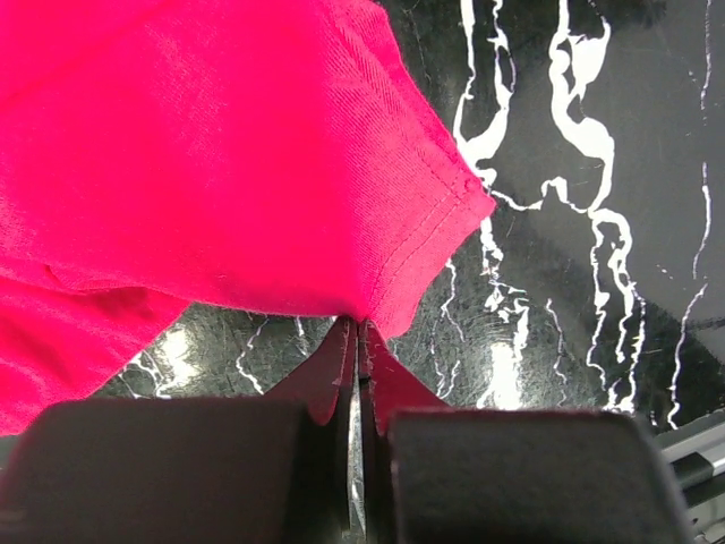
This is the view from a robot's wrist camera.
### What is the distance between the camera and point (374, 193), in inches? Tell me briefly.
The z-distance from the camera to point (374, 193) is 5.3in.

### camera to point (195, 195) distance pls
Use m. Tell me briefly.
The estimated depth of point (195, 195) from the camera is 0.122m.

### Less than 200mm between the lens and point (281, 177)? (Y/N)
Y

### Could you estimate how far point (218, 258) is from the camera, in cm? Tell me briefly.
The camera is separated from point (218, 258) by 12.9cm.

